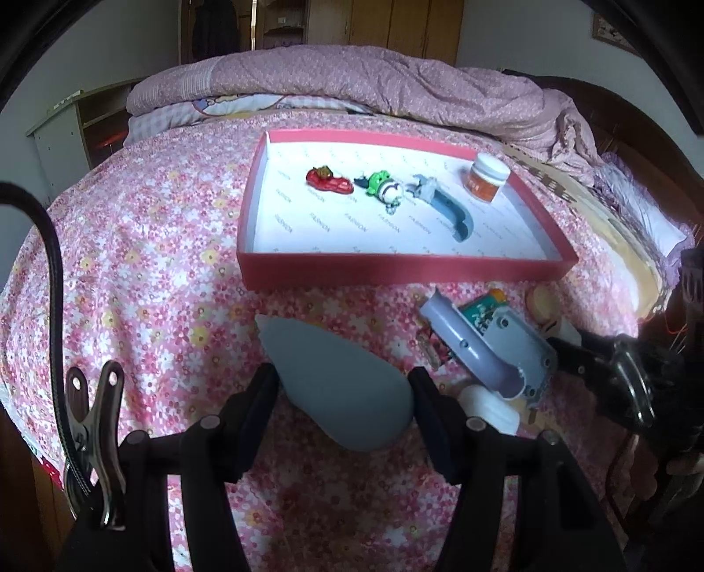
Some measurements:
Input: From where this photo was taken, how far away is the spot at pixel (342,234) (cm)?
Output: The depth is 18.9 centimeters.
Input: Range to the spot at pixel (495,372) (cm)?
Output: The spot at pixel (495,372) sits about 12.6 centimeters away.
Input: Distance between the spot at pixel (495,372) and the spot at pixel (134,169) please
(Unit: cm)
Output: It's about 48.3 centimeters.
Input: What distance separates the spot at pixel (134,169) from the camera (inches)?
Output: Maybe 11.0 inches.
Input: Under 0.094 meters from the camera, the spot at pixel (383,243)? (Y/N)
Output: N.
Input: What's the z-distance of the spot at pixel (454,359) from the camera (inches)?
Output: Roughly 5.9 inches from the viewpoint.
